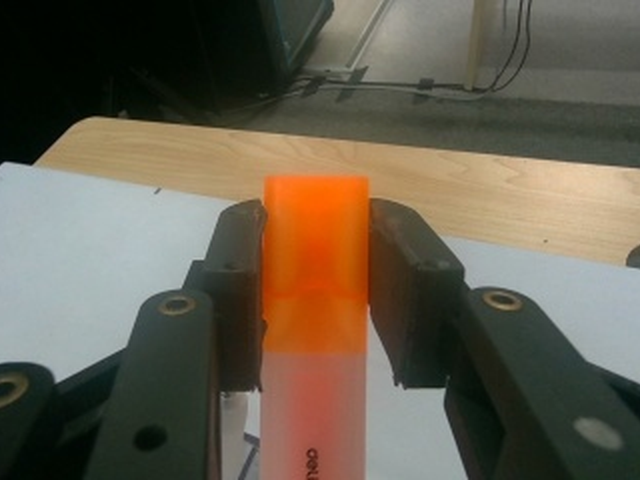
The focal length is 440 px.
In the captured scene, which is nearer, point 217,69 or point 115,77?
point 115,77

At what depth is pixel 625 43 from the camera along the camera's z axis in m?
1.511

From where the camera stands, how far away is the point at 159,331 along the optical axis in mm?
64

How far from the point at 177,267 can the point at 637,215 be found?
0.992 ft

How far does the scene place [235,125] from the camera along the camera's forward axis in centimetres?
155.1

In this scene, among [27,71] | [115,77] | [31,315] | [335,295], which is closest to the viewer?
[335,295]

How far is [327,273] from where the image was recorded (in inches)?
3.86

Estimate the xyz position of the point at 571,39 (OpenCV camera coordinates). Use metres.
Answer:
(0.865, -0.697, 1.574)

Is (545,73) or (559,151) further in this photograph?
(545,73)

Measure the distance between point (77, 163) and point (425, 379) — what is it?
0.448m

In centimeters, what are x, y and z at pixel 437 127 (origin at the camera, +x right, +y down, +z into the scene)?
(36.3, -35.4, 139.4)

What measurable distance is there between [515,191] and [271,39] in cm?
128.6

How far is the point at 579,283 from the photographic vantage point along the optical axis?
9.72 inches

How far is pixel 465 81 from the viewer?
1.492 m

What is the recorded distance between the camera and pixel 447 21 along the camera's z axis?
5.867 ft

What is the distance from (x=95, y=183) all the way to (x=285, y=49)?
133.0cm

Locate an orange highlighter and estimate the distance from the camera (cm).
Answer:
[317,301], 9.6 cm

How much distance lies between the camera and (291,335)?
0.094 meters
